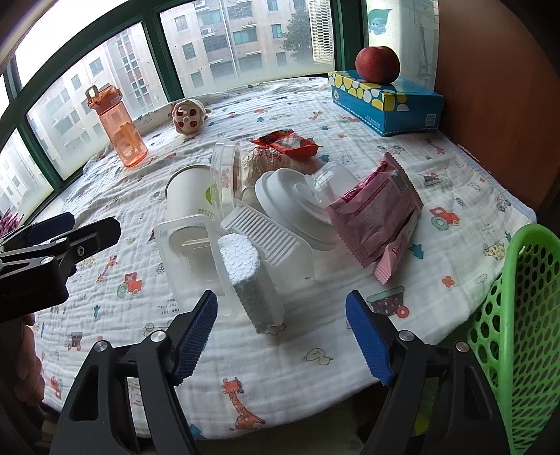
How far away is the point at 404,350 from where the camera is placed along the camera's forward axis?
0.062m

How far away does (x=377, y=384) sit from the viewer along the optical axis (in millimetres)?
127

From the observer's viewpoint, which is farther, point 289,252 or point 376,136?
point 376,136

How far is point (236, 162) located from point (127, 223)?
0.226 meters

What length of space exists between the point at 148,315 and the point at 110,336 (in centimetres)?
6.7

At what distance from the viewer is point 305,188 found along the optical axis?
188 mm

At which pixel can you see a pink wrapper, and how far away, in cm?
[378, 214], 16.3 cm

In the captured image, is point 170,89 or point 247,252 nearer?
point 247,252

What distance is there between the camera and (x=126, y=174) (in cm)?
39.4

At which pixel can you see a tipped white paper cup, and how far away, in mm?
(186,194), 203 mm

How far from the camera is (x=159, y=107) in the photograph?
50.7 cm

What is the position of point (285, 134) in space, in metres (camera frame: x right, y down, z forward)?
(0.009, -0.161, 0.309)

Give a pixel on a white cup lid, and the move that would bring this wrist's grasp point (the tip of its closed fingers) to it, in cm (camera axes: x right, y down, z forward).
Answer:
[291,206], offset (0.8, -6.1, 3.2)

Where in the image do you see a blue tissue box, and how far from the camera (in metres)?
[384, 100], 0.260 metres

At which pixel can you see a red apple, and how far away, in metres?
(378,65), 0.257 metres

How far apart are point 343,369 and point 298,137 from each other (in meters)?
0.293

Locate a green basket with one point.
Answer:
(522, 332)

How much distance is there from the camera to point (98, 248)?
0.315 feet

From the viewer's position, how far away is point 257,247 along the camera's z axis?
152 millimetres

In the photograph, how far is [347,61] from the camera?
557 millimetres

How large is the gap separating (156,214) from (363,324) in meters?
0.302

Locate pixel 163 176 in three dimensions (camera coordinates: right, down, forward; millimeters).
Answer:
(-214, -113, 344)

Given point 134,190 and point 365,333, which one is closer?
point 365,333
